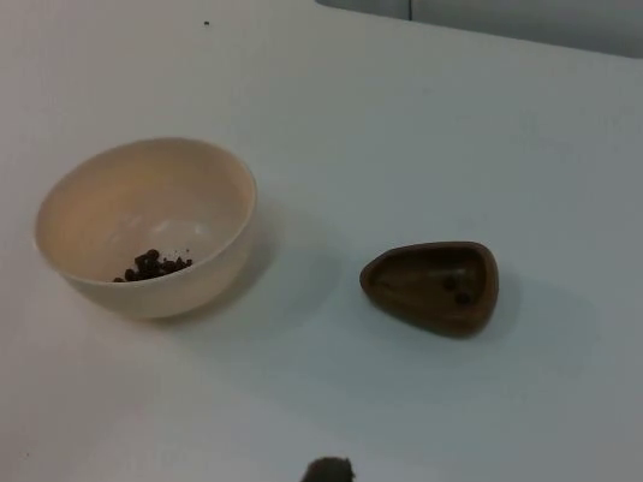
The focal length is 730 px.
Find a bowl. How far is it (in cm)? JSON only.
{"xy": [177, 197], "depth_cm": 55.3}
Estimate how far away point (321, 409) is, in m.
0.46
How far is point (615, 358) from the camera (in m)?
0.47
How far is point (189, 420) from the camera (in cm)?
45.6
